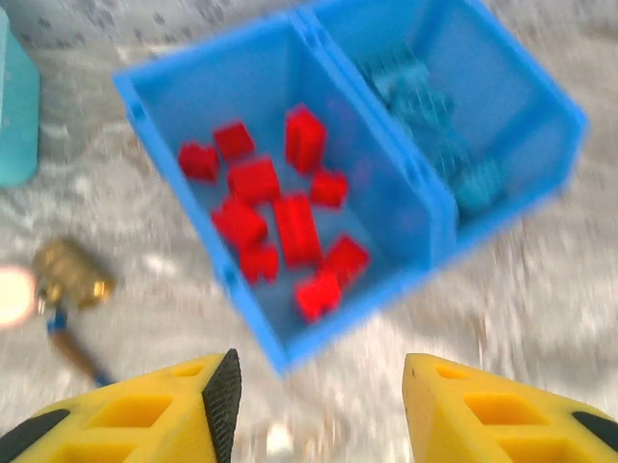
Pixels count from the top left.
- Rotating the picture 90 degrees counterclockwise, which would sit farther left, the pink disc at (17,284) or the red lego at (252,180)?
= the red lego
- Shove the pink disc at (17,284) toward the red lego at (252,180): does it go left or right in this picture?
= right
- Should a gripper that must stay clear of the red lego at (252,180) avoid moving left from the pink disc at (17,284), as seen by the camera?
= no
